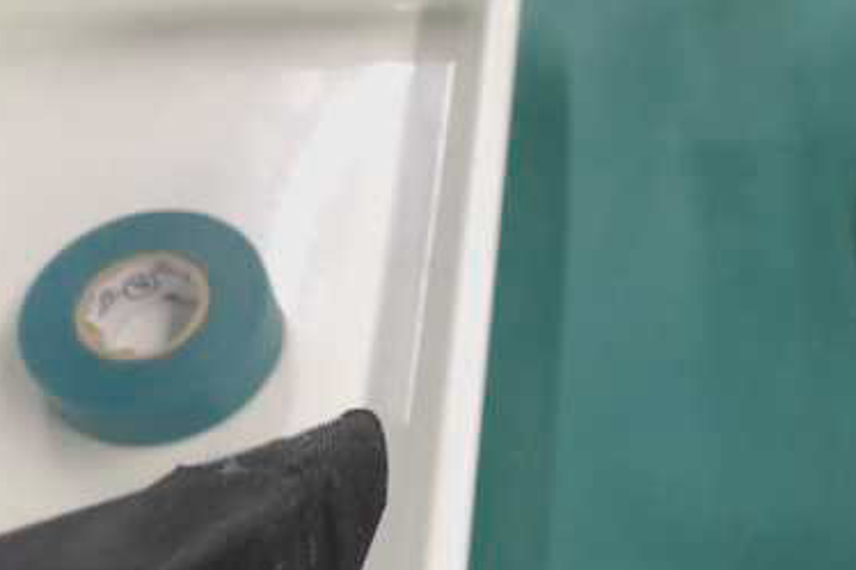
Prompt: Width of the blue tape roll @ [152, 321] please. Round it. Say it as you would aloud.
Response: Seven centimetres.

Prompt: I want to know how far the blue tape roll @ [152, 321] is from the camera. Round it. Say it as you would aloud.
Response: Forty-three centimetres.

